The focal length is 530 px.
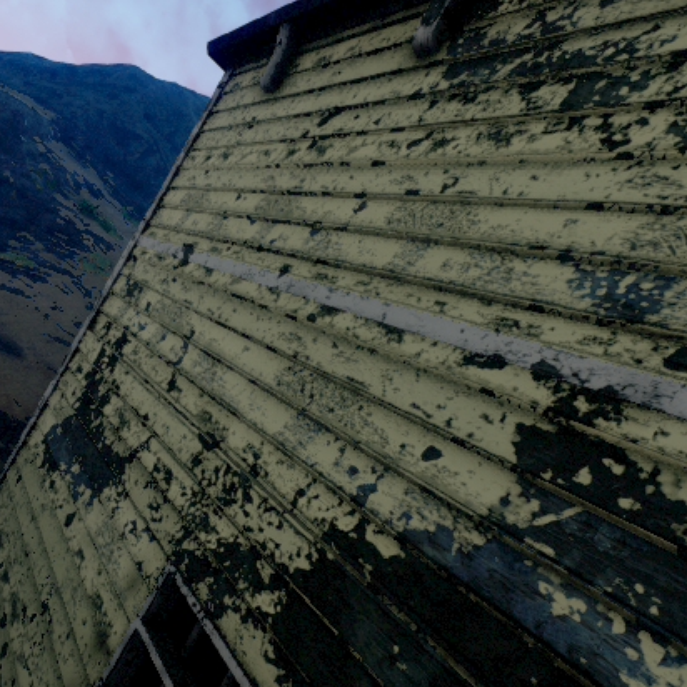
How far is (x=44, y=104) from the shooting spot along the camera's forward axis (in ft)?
118

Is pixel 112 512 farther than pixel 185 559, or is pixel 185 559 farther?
pixel 112 512

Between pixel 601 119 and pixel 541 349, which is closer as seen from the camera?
pixel 541 349

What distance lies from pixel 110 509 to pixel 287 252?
207cm

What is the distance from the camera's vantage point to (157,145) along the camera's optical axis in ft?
130

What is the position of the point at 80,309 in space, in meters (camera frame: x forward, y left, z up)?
(16.90, 8.69, 1.11)

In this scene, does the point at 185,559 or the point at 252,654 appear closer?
the point at 252,654

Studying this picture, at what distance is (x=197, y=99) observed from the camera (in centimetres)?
4827

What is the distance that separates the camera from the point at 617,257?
1978 mm

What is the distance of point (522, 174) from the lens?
8.04 ft

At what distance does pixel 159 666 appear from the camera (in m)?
2.38

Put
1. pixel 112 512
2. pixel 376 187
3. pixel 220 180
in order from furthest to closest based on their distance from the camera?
pixel 220 180 → pixel 112 512 → pixel 376 187

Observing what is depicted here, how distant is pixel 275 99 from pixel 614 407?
3829 mm

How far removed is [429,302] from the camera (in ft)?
7.99

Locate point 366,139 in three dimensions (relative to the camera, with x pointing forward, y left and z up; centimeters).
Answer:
(339, -11, 122)

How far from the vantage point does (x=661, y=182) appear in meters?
2.03

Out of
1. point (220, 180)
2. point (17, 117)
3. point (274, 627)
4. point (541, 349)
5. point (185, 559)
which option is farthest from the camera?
point (17, 117)

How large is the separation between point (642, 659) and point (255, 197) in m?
3.53

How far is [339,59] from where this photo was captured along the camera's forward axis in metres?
4.07

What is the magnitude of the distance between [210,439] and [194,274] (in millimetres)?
1591

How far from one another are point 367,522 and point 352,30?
360 cm

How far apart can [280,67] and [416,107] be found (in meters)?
1.93

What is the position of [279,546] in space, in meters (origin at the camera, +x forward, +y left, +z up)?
(2.31, 0.29, -0.91)
